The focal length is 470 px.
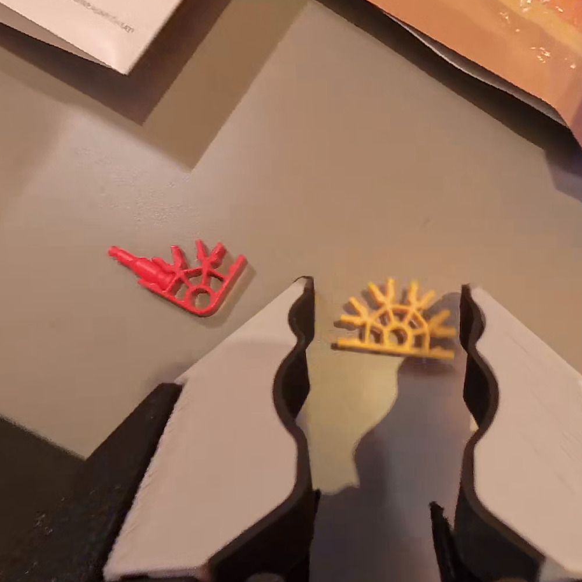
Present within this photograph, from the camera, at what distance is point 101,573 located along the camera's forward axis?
0.064 meters

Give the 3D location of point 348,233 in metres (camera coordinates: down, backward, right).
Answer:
(-0.019, -0.163, 0.022)

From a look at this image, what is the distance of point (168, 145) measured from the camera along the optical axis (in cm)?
17.5

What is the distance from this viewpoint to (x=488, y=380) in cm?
9.0

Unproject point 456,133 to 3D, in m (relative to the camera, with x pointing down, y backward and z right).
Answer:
(-0.056, -0.167, 0.062)

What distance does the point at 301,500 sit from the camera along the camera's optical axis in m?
0.069

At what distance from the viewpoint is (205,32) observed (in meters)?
0.183

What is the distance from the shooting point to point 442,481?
14.1cm

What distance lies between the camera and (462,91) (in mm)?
171

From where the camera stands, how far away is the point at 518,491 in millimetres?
63

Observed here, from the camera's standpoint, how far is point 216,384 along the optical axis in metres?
0.097
